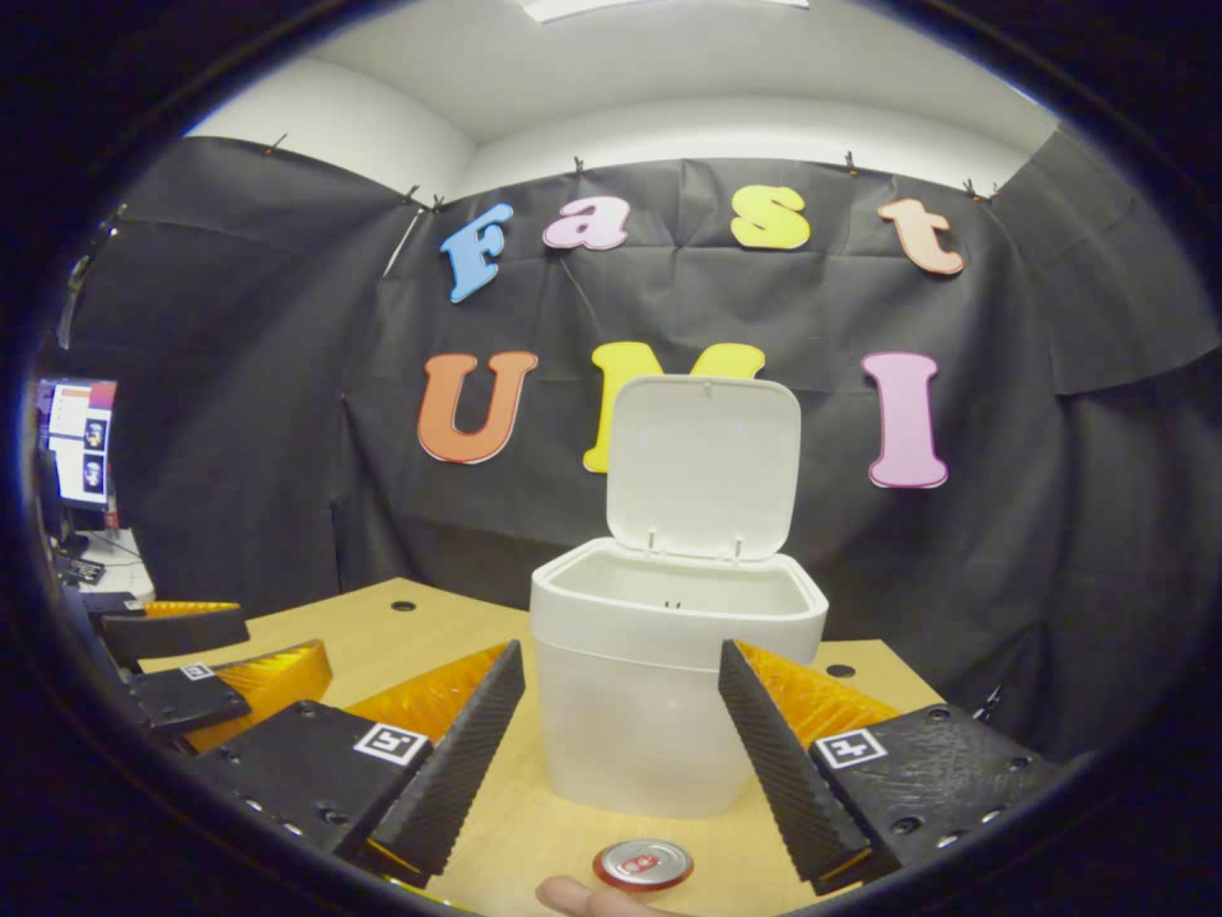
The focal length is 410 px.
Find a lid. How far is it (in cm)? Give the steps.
Position in the image: (708, 431)
Endpoints: (610, 458), (796, 474)
Size in the image = sqrt((796 - 610)**2 + (474 - 458)**2) = 187 px
Physical size ~ 19.3 cm
Distance from the camera = focal length * physical size / size in the image = 410 * 19.3 / 187 = 42.3 cm
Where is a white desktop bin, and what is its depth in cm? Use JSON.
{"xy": [685, 583], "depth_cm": 39.5}
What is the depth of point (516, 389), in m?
0.866
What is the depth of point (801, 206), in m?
0.734
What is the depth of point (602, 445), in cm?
82.7
